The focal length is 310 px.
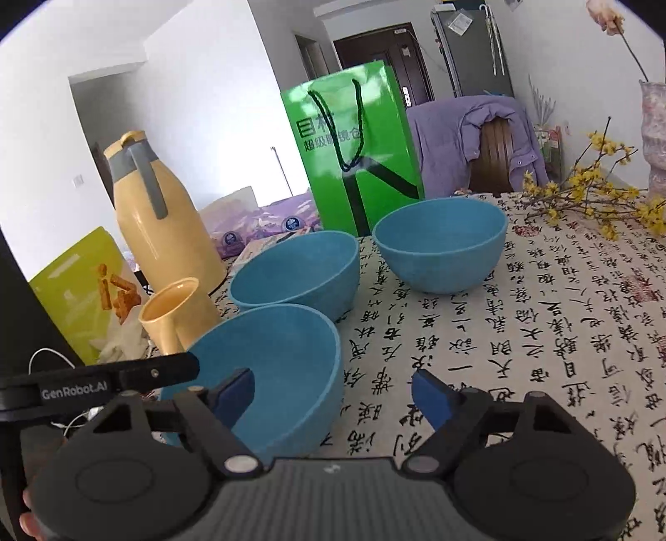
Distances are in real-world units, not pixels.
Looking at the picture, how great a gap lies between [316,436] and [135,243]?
43.7 centimetres

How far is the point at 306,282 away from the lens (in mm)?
385

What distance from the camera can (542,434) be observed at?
5.7cm

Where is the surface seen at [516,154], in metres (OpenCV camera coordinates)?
(0.588, -0.472, 0.791)

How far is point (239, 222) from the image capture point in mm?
575

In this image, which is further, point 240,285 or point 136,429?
point 240,285

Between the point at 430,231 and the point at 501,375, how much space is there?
21.1 centimetres

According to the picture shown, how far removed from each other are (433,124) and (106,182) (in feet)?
13.808

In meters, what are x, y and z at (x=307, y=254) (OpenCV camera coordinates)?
(-0.032, -0.057, 0.377)

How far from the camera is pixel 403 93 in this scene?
3.640 meters

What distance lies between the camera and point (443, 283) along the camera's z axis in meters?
0.279

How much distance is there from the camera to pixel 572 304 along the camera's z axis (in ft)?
0.780

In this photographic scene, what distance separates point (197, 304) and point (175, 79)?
10.558 ft

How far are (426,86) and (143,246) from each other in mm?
4527

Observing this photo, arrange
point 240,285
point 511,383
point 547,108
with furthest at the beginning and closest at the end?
point 547,108
point 240,285
point 511,383

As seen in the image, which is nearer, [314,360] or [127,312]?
[314,360]

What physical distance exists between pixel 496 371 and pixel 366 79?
15.47 inches

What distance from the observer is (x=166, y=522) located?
3.6 cm

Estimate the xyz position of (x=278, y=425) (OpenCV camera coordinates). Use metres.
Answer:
(-0.046, 0.102, 0.237)

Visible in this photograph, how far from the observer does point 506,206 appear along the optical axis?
0.446m

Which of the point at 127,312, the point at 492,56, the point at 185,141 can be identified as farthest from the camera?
the point at 185,141

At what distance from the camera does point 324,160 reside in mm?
440

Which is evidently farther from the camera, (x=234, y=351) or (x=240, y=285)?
(x=240, y=285)
